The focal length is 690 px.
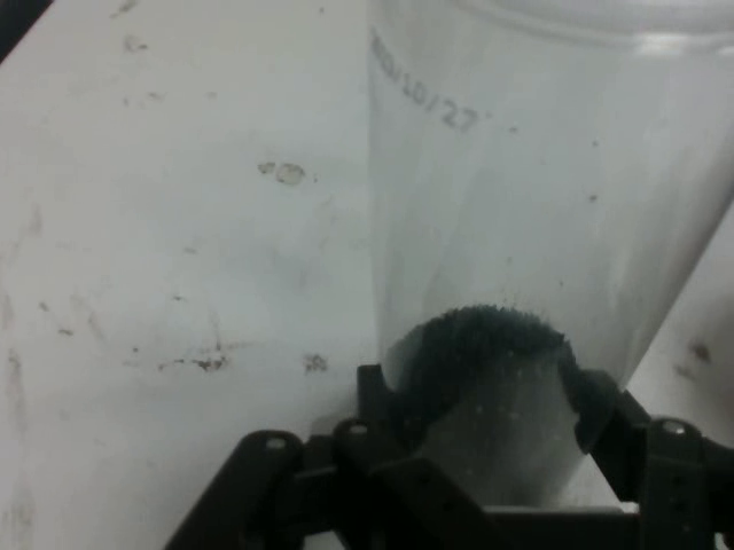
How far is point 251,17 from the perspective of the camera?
14.76 inches

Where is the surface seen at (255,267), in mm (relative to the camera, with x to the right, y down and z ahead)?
(-44, -3, 268)

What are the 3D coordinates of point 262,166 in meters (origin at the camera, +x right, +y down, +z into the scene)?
(-0.046, -0.047, 0.304)

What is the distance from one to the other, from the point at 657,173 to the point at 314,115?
155 mm

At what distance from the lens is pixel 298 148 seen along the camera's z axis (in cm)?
31.1

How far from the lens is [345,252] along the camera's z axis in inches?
10.77

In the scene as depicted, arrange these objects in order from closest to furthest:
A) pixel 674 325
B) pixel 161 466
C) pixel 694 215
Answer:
pixel 161 466, pixel 674 325, pixel 694 215

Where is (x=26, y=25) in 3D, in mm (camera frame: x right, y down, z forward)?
(-182, -133, 374)

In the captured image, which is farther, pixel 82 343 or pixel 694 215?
pixel 694 215

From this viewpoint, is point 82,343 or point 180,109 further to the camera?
point 180,109

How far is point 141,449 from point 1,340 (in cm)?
7.0

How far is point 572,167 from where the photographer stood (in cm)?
30.0

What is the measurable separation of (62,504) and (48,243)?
0.109 metres

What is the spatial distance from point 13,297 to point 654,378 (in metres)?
0.231

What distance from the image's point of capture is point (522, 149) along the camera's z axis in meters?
0.303

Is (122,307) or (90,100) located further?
(90,100)

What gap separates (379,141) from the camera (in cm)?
32.4

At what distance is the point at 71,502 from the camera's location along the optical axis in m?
0.211

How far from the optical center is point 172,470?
8.57 inches

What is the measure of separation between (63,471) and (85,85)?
0.199 metres

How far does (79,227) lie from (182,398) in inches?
3.68

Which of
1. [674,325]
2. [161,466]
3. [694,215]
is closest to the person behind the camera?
[161,466]

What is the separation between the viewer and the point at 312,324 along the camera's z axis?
0.252 meters
